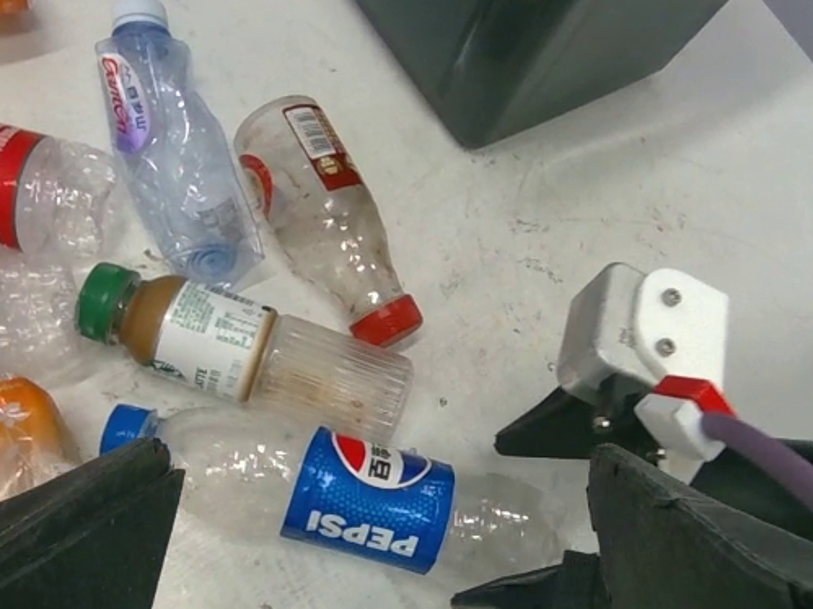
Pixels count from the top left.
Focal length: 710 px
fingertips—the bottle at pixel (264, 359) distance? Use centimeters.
21.3
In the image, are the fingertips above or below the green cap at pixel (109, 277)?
below
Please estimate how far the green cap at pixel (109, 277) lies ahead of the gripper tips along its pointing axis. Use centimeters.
17.4
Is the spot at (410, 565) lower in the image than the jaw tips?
yes
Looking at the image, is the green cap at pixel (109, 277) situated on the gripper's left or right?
left
